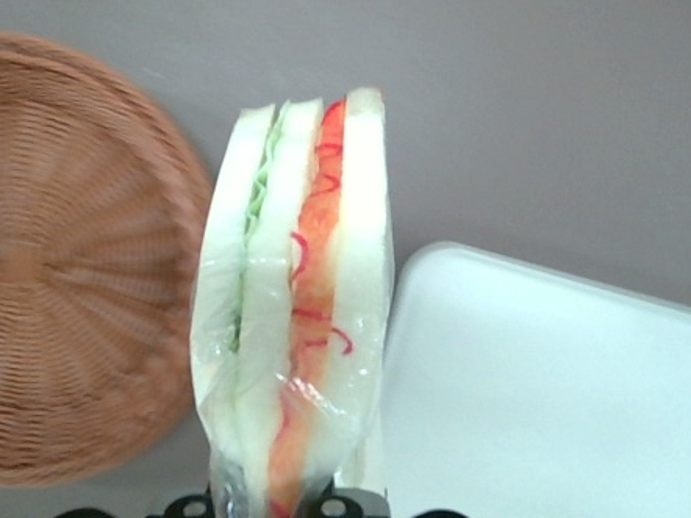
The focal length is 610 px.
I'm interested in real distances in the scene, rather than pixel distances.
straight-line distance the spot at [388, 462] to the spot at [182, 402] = 6.6 inches
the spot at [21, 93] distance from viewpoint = 15.4 inches
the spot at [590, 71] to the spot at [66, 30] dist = 14.4 inches
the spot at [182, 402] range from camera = 15.5 inches
